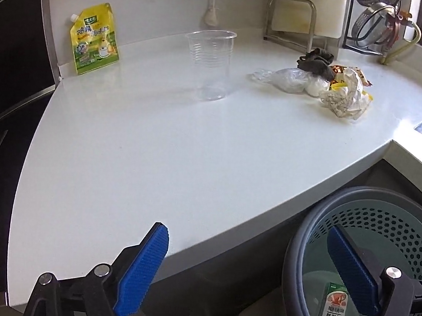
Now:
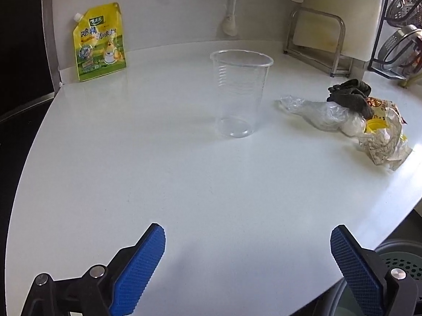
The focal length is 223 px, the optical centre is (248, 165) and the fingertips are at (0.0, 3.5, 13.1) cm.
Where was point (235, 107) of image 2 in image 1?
[211, 79]
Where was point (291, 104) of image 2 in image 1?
[262, 75]
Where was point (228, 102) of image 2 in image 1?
[206, 76]
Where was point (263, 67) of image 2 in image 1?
[228, 39]
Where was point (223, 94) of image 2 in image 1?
[200, 69]
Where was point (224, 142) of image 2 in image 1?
[201, 105]
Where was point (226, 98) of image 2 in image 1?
[204, 73]
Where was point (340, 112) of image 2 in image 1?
[303, 75]
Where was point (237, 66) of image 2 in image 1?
[208, 42]
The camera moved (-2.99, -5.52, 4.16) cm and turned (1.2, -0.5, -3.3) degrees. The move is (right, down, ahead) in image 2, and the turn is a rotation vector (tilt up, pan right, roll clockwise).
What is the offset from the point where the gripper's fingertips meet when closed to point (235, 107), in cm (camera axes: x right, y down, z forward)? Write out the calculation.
Same point in image 1: (211, 79)
Lens distortion: too large to triangulate
Depth by eye ≈ 24.1 cm
Right of the camera ≈ -1.4 cm
Down from the camera ≈ -6.5 cm
Offset = (right, down, depth) − fingertips = (-1.4, -6.5, 24.1) − (0.0, 3.5, 13.1) = (-1.4, -10.0, 11.0) cm
If I closed now, would that point be between the fingertips? no
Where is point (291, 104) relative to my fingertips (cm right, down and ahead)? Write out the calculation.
Same point in image 1: (262, 75)
Lens distortion: too large to triangulate
Depth by eye ≈ 34.0 cm
Right of the camera ≈ 6.8 cm
Down from the camera ≈ -9.8 cm
Offset = (right, down, depth) − fingertips = (6.8, -9.8, 34.0) − (0.0, 3.5, 13.1) = (6.8, -13.3, 20.9) cm
If I closed now, would that point be between the fingertips? no
